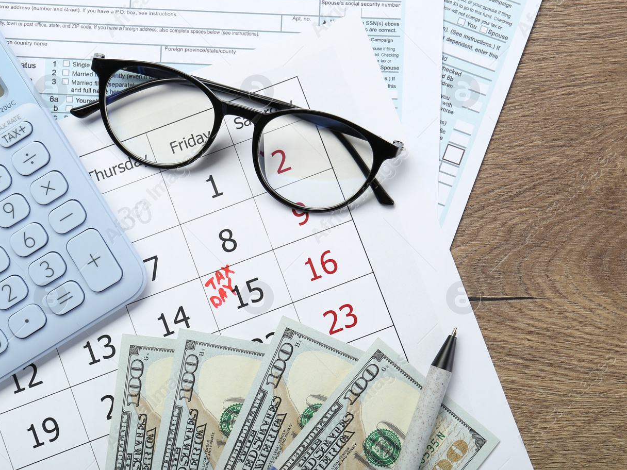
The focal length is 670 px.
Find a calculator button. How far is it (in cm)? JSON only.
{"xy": [94, 259], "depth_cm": 27.7}
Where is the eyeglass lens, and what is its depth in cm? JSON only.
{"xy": [313, 159], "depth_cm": 28.9}
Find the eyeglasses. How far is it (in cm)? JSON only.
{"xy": [279, 133], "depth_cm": 28.9}
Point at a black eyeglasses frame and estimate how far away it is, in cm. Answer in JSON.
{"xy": [247, 113], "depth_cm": 28.3}
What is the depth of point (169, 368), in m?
0.281
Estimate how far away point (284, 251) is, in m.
0.286
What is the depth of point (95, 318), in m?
0.277
